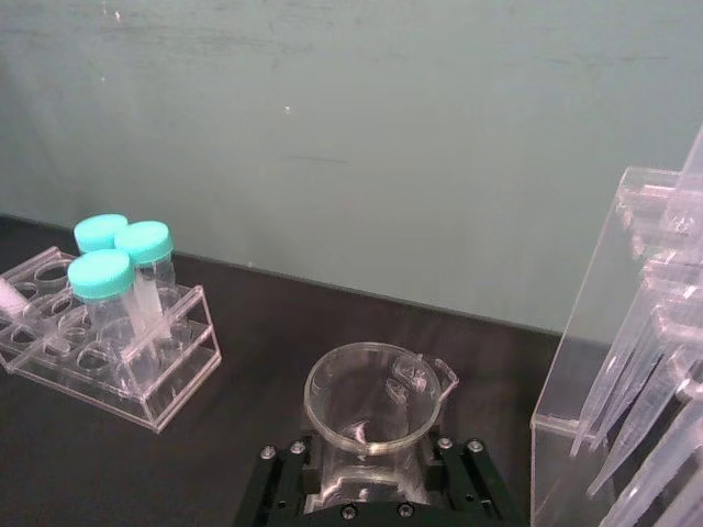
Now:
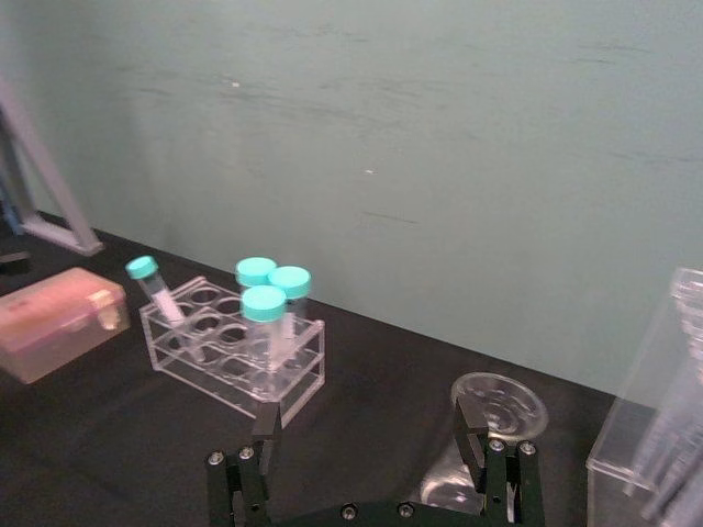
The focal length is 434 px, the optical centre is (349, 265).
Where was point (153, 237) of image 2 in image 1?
[61, 210]
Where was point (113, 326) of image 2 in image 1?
out of view
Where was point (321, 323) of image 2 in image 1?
[199, 288]
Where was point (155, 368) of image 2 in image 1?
[8, 371]
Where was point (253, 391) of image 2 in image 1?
[117, 386]
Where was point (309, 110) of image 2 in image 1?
[208, 39]
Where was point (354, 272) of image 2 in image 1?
[287, 225]
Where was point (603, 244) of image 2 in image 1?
[547, 166]
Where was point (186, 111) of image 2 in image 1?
[66, 54]
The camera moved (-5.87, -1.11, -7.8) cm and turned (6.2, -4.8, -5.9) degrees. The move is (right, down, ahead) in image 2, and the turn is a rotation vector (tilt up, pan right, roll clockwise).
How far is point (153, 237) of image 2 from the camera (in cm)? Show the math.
Same point in image 1: (61, 210)
Lens distortion: small
Corrected for the turn = (61, 210) rotated by (-6.2, 4.8, 5.9) degrees = (118, 233)
Shift in x = 118 - 153 = -35 px
Pixels from centre = 118 - 349 = -231 px
Depth = (focal length * move right - pixels from centre * move ahead) / shift = (434 * (-5.87) - (-231) * (-7.8)) / (-35) = (-2547.58 - 1801.8) / (-35) = -4349.38 / (-35) = 124.3 cm
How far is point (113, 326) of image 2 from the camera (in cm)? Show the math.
Same point in image 1: out of view, so can't triangulate
Depth by eye ≈ 47.2 cm
